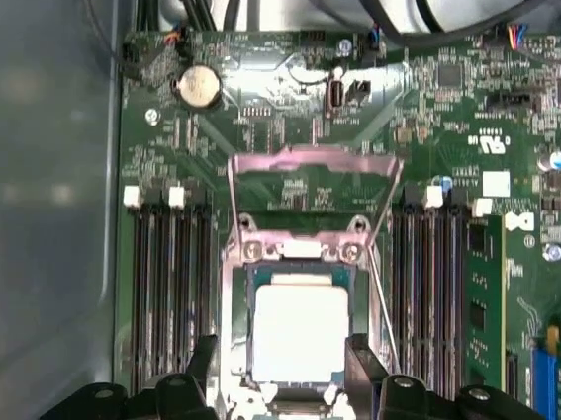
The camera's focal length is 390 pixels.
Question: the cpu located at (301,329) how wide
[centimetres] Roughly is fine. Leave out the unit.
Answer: 4

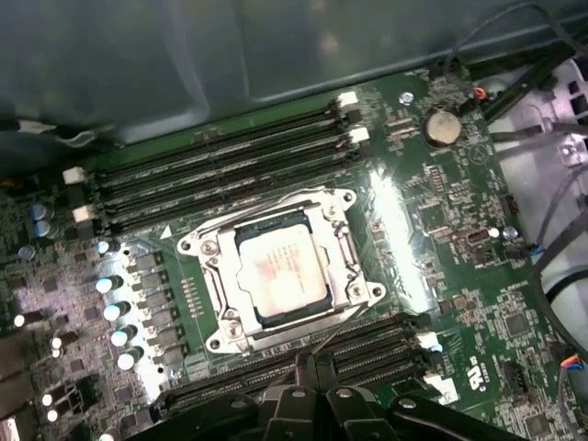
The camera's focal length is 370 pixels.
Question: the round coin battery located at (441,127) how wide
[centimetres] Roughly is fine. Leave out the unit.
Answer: 2

